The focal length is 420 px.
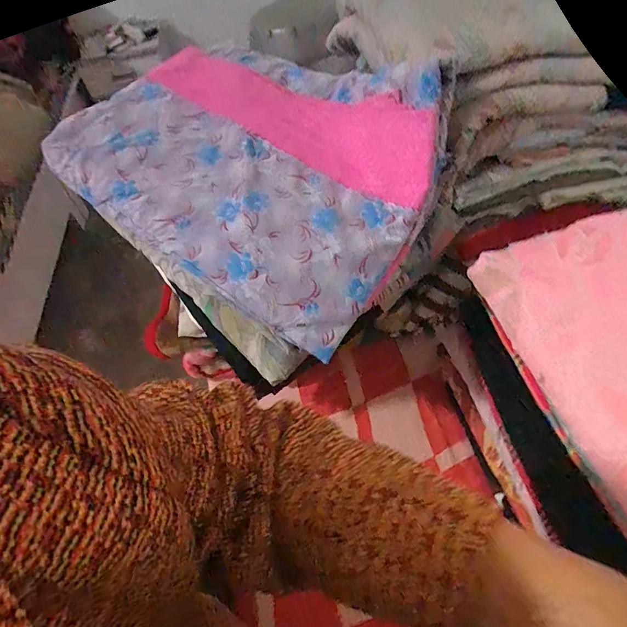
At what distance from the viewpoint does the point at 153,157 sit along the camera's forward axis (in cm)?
58.8

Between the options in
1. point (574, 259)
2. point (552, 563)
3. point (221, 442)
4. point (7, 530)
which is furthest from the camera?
point (574, 259)

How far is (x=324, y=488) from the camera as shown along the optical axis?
0.248 meters

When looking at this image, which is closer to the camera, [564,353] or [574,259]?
[564,353]

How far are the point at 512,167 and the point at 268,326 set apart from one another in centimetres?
45.3

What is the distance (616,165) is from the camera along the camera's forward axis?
70.0 centimetres

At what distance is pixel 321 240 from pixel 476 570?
39.5cm

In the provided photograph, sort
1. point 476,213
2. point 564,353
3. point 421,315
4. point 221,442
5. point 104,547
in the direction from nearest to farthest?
point 104,547 < point 221,442 < point 564,353 < point 476,213 < point 421,315

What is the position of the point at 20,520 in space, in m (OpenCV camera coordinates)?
(-0.095, 0.067, 0.136)

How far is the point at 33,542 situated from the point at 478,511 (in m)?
0.190

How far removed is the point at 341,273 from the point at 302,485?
1.002ft

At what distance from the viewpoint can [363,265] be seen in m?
0.518

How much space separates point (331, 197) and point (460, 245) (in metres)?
0.298

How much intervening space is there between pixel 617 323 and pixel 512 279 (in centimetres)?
11.6

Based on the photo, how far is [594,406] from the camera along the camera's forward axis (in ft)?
1.384

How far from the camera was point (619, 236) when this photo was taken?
52.5 cm

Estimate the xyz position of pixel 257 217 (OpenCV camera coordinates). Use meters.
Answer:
(-0.071, -0.123, 0.539)

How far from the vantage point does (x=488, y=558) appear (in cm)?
19.5

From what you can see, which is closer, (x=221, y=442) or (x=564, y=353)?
(x=221, y=442)

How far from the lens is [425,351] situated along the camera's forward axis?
0.825 meters

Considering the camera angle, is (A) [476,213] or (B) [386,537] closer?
(B) [386,537]

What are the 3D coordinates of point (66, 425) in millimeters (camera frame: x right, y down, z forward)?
(-94, 43, 160)

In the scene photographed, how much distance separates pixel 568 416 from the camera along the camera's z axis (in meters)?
0.428
